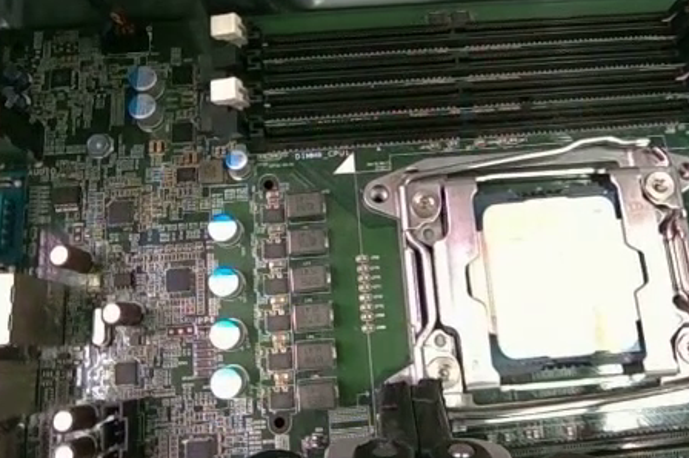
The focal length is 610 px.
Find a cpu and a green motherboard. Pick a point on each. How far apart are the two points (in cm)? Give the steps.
Cpu: pixel (559, 269), depth ≈ 16.8 cm
Green motherboard: pixel (173, 260), depth ≈ 17.3 cm
Gap in the image plane ≈ 10.8 cm
Depth gap = 17.3 - 16.8 = 0.5 cm
Distance = sqrt(gap in the image plane^2 + depth gap^2) = sqrt(10.8^2 + 0.5^2) = 10.8 cm
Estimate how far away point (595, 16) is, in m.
0.196
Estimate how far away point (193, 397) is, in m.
0.163
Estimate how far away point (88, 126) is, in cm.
18.3
